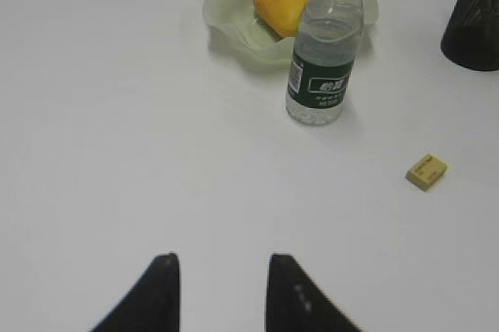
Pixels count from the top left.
Prompt: Camera frame question: should the TCP go up or down to point at the bottle at <329, 34>? Format: JSON
Response: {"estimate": "up"}

Prompt: Tell me the sideways offset of the yellow eraser at <429, 168> relative to the end effector. I need it in mm. Format: JSON Count right as positive.
Response: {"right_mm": 193}

Prompt: Is the bottle at <329, 34> left or right of the robot hand? Format: JSON
Response: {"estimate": "right"}

Prompt: Would a 100 millimeters advance of the TCP along its approach vector fall short of the bottle at <329, 34>? Format: JSON
Response: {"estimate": true}

Prompt: find the forward offset of the yellow eraser at <429, 168> from the fingertips along the tool axis
I need it in mm. Format: JSON
Response: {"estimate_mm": 309}

